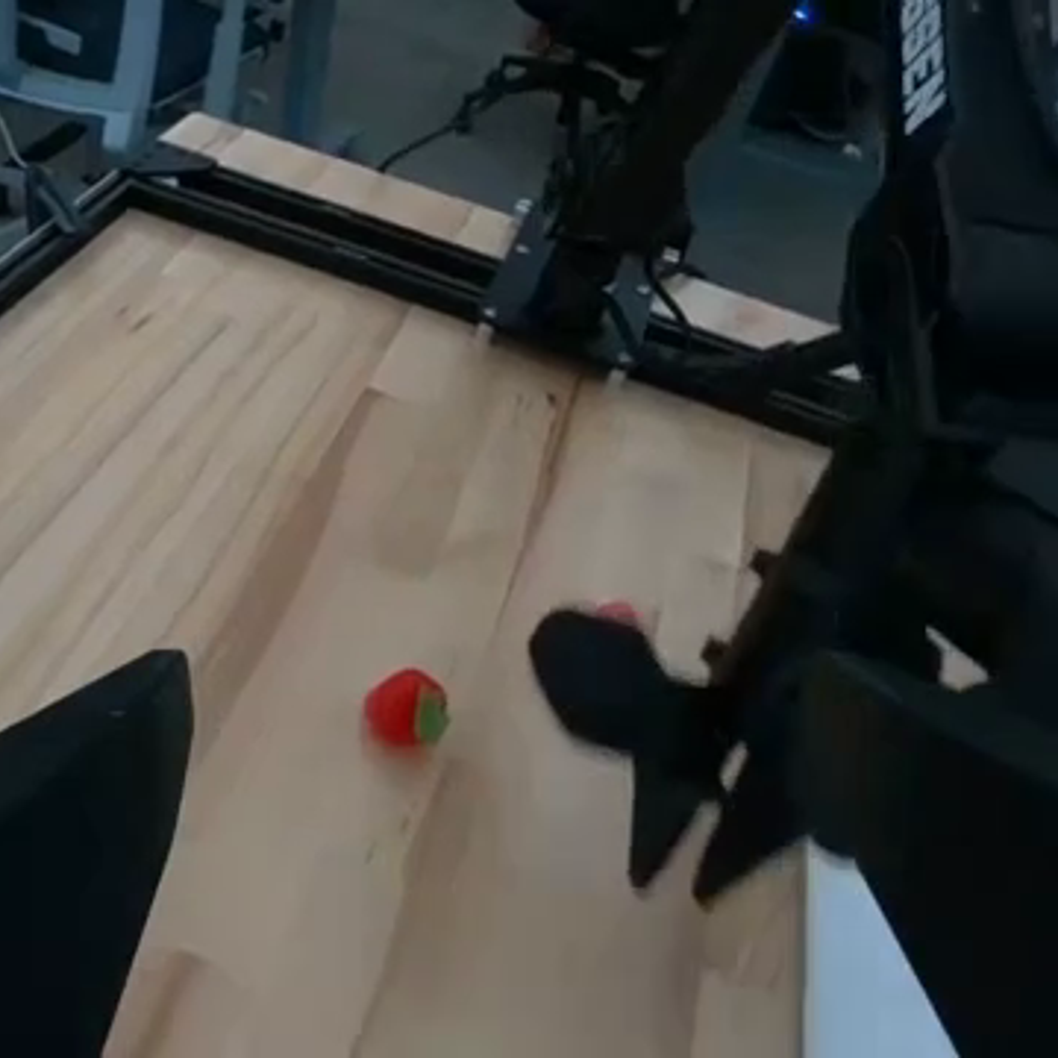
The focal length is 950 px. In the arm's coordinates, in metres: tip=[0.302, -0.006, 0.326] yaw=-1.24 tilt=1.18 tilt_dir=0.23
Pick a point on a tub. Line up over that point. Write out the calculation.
Tub: at (865, 985)
Where the gripper would land: below the picture
Error right in the picture ~ 0.278 m
Error up in the picture ~ 0.115 m
Picture right, in the arm's axes = (cos(yaw), sin(yaw)) = (cos(-1.24), sin(-1.24)) = (0.325, -0.946)
Picture up, in the arm's axes = (-sin(yaw), cos(yaw)) = (0.946, 0.325)
Move = error right * picture right + error up * picture up = 0.278 * (0.325, -0.946) + 0.115 * (0.946, 0.325) = (0.199, -0.226) m
New position = tip + move = (0.302, -0.006) + (0.199, -0.226) = (0.501, -0.232) m
Distance to move = sqrt(0.199**2 + (-0.226)**2) = 0.301 m
Already lined up (within 0.02 m)? 0.301 >= 0.02, so no
